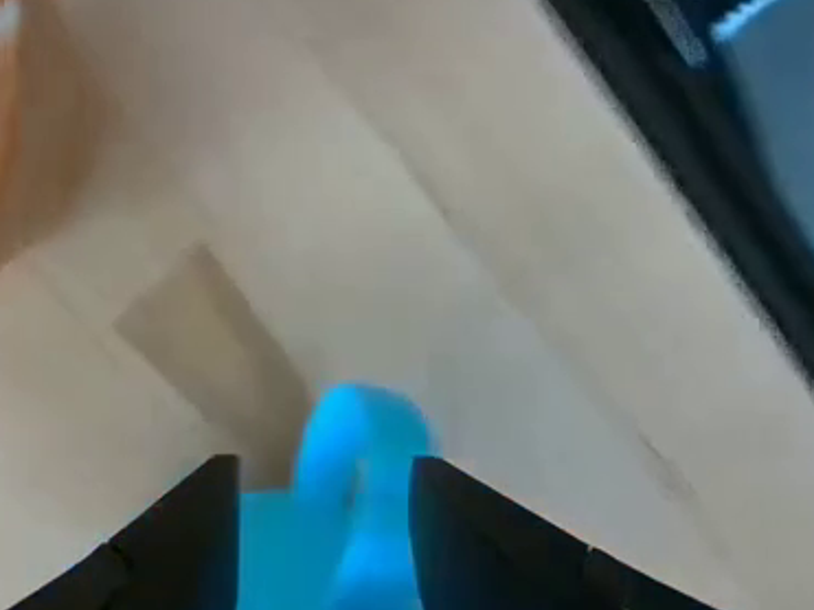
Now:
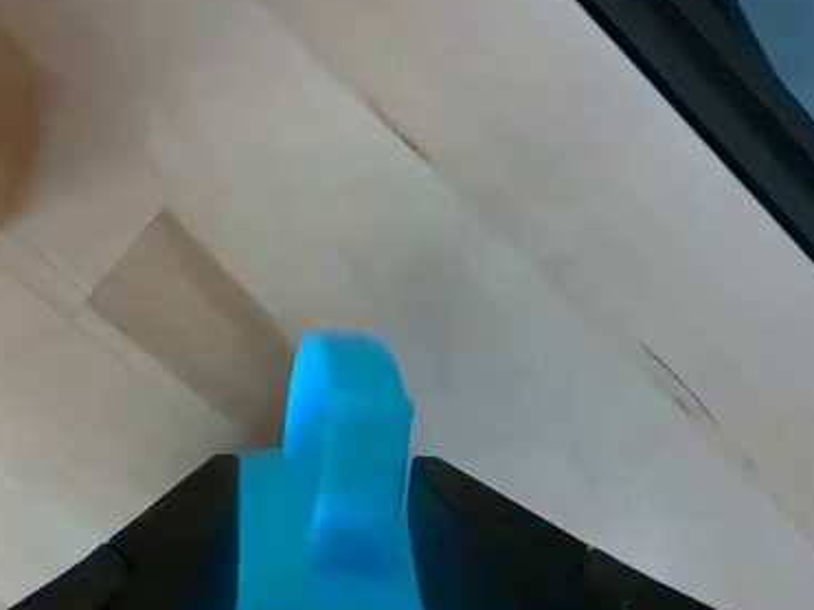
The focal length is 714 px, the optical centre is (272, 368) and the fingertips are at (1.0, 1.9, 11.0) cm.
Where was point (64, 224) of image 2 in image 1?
[100, 242]
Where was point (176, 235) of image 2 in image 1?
[210, 272]
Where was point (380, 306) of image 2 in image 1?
[395, 359]
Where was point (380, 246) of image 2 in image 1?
[402, 303]
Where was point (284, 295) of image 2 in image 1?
[306, 339]
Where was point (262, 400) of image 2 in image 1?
[274, 439]
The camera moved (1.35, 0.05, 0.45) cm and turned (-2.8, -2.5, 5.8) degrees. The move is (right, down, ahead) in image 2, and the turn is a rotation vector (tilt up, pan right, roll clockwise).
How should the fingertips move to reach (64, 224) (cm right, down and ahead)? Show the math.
Match in image 1: (100, 242)
Lens distortion: small
With the camera's turn undone = (100, 242) rotated by (2.8, 2.5, -5.8) degrees = (118, 224)
Disparity in x = 118 - 64 = 54 px
Pixels from centre = 118 - 272 = -154 px
Depth = (focal length × move right - pixels from centre × move ahead) / disparity = (714 × 1.35 - (-154) × 0.45) / 54 = (963.9 - (-69.3)) / 54 = 1033.2 / 54 = 19.1 cm
Right of the camera = (x - centre x) × depth / focal length = (64 - 272) × 19.1 / 714 = -5.6 cm
Down from the camera = (y - centre y) × depth / focal length = (224 - 368) × 19.1 / 714 = -3.9 cm
Offset = (right, down, depth) - fingertips = (-5.6, -3.9, 19.1) - (1.0, 1.9, 11.0) = (-6.6, -5.8, 8.1) cm
Would the fingertips close on that exact spot? no
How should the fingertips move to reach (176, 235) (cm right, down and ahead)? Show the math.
Match in image 1: (210, 272)
Lens distortion: small
With the camera's turn undone = (210, 272) rotated by (2.8, 2.5, -5.8) degrees = (230, 242)
Disparity in x = 230 - 176 = 54 px
Pixels from centre = 230 - 272 = -42 px
Depth = (focal length × move right - pixels from centre × move ahead) / disparity = (714 × 1.35 - (-42) × 0.45) / 54 = (963.9 - (-18.9)) / 54 = 982.8 / 54 = 18.2 cm
Right of the camera = (x - centre x) × depth / focal length = (176 - 272) × 18.2 / 714 = -2.4 cm
Down from the camera = (y - centre y) × depth / focal length = (235 - 368) × 18.2 / 714 = -3.4 cm
Offset = (right, down, depth) - fingertips = (-2.4, -3.4, 18.2) - (1.0, 1.9, 11.0) = (-3.4, -5.3, 7.2) cm
Would the fingertips close on that exact spot? no
